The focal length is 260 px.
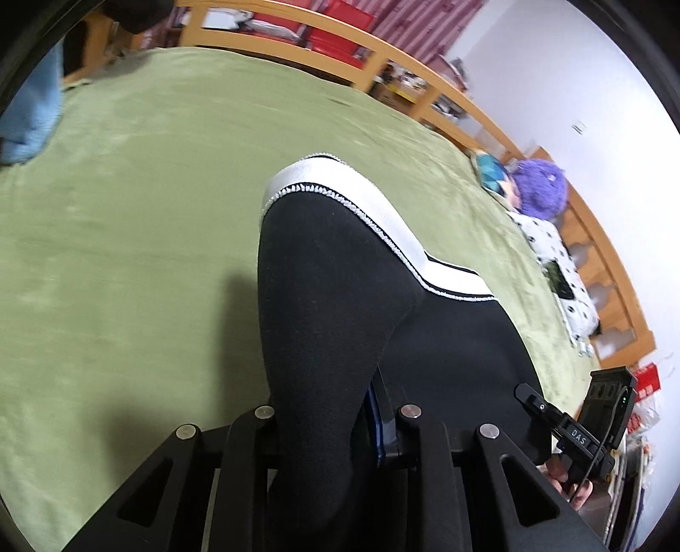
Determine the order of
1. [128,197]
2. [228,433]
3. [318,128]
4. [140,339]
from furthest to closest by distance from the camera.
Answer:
1. [318,128]
2. [128,197]
3. [140,339]
4. [228,433]

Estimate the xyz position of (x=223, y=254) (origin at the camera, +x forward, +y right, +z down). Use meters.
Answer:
(0.241, -0.109, -0.037)

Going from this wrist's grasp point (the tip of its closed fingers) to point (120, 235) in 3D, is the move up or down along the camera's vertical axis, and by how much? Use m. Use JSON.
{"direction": "up", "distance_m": 0.093}

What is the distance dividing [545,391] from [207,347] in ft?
2.124

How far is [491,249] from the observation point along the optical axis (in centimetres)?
58.9

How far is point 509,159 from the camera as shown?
3.636 ft

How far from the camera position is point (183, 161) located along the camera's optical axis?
0.275m

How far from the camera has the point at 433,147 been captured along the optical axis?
0.820 metres

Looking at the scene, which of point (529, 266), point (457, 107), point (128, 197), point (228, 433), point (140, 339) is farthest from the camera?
point (457, 107)

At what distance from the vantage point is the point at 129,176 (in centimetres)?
22.5

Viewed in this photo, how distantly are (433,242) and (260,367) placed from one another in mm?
371

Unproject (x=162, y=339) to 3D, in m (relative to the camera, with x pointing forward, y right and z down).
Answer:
(0.176, -0.138, 0.038)

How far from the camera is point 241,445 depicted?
0.213ft

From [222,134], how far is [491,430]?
46.9 cm

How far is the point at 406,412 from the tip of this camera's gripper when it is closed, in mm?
54

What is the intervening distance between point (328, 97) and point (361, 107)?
4.75 inches

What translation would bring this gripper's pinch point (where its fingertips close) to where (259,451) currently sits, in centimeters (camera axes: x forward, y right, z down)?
(-6.3, -2.2, 1.4)

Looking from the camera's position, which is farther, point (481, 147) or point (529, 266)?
point (481, 147)

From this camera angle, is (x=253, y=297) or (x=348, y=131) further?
(x=348, y=131)

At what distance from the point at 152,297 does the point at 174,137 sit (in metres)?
0.274

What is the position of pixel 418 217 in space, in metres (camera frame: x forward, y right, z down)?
(0.461, 0.161, -0.143)

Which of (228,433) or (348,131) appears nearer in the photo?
(228,433)

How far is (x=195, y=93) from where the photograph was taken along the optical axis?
0.375 metres

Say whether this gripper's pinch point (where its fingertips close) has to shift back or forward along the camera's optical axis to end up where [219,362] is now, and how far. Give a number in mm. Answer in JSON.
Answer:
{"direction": "forward", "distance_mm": 60}

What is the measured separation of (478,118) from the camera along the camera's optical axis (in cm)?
88.3

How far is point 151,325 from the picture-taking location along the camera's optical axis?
6.94 inches

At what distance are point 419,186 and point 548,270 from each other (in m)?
0.787
